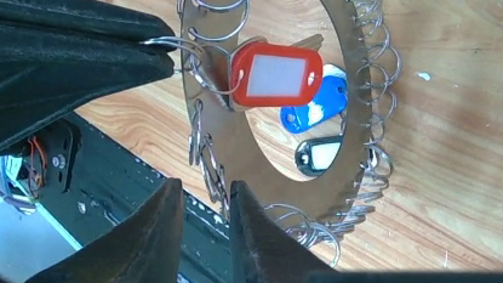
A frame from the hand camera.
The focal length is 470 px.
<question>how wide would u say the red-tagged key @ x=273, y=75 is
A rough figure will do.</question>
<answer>2 centimetres.</answer>
